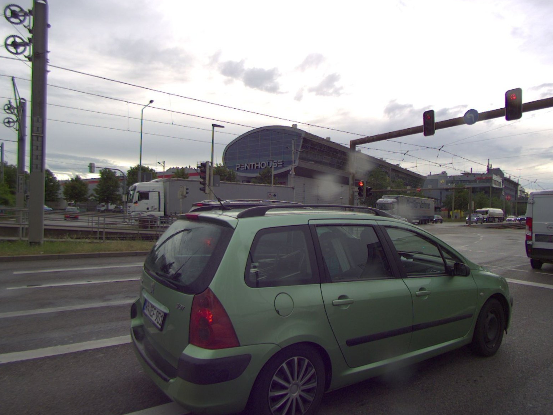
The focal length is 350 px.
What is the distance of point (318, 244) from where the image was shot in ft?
10.1

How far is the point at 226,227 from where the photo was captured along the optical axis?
228 centimetres

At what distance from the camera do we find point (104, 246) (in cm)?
1019

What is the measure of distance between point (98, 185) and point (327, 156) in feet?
158

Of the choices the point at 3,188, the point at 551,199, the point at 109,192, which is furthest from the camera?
the point at 109,192

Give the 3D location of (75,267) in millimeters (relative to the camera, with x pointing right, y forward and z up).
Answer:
(-4593, 7846, -1328)

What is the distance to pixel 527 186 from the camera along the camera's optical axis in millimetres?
9979

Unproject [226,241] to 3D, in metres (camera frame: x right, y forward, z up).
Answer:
(-0.33, 2.35, -0.22)

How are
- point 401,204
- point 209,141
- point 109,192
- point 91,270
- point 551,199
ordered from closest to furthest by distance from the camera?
point 91,270 → point 551,199 → point 209,141 → point 401,204 → point 109,192

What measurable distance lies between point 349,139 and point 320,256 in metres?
17.6

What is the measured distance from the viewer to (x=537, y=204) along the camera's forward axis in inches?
389

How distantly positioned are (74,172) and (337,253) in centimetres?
8598

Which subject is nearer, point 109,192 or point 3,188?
point 3,188

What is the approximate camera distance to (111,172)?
238 ft

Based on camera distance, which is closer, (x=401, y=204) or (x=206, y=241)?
(x=206, y=241)

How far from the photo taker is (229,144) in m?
77.4

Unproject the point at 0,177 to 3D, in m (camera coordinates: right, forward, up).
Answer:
(-31.59, 39.01, 3.29)

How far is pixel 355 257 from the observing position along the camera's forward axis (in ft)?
9.57

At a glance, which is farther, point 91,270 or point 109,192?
point 109,192

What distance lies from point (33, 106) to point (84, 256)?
15.8 ft

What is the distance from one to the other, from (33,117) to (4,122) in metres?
13.1

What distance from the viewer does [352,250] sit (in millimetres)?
2978

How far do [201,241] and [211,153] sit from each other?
46.4 ft
